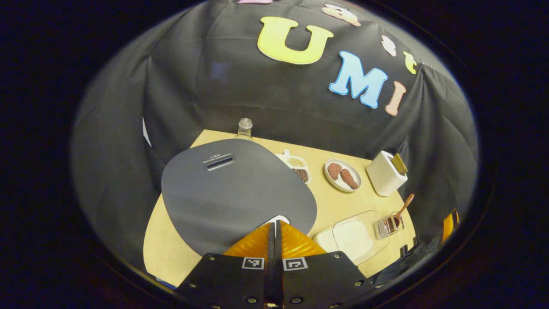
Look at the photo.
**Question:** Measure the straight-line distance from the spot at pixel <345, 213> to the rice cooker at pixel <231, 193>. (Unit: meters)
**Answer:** 0.457 meters.

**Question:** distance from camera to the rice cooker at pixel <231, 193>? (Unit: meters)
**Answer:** 0.186 meters.

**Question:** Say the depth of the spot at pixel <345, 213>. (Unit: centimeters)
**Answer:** 43.8 centimeters.

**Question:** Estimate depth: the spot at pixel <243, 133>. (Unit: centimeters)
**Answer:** 41.0 centimeters.

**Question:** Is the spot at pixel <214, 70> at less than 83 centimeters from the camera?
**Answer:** Yep.

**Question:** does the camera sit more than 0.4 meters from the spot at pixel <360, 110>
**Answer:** Yep.

